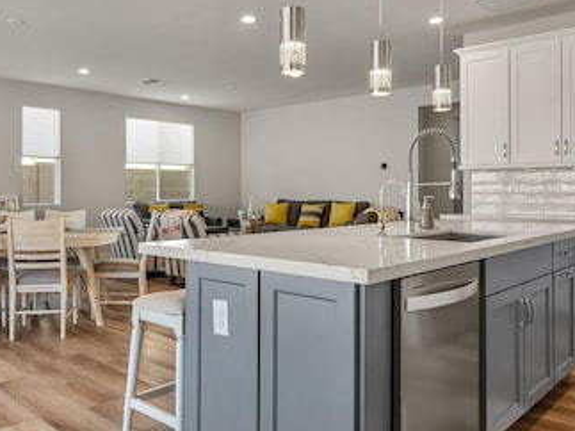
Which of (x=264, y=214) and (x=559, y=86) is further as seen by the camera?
(x=264, y=214)

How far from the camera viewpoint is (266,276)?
172 centimetres

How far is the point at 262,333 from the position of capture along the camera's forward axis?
173 cm

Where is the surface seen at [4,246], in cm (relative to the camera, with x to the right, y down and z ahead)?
(-228, 25, 416)

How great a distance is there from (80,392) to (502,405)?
6.89 ft

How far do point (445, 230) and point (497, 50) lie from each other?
8.22 feet

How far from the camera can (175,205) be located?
351 inches

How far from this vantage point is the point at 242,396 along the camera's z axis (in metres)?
1.80

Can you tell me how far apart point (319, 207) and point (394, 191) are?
119 cm

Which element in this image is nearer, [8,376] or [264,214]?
[8,376]

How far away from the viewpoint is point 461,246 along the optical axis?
7.07 feet

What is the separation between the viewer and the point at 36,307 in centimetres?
477

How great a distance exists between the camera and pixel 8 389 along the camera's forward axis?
9.57ft

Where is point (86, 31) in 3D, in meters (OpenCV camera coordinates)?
(-1.92, -1.75, 4.95)

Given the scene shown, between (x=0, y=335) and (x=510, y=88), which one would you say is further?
(x=510, y=88)

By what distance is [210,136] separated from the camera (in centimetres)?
994

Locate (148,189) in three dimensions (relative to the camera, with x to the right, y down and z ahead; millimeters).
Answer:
(-2363, -436, 8946)

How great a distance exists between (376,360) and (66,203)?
23.3 ft

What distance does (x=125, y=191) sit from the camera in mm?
8505

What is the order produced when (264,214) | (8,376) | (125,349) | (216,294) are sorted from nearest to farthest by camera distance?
1. (216,294)
2. (8,376)
3. (125,349)
4. (264,214)

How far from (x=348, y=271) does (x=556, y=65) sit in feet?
12.8

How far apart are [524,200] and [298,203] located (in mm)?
4681

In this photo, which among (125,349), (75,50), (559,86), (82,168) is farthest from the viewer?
(82,168)
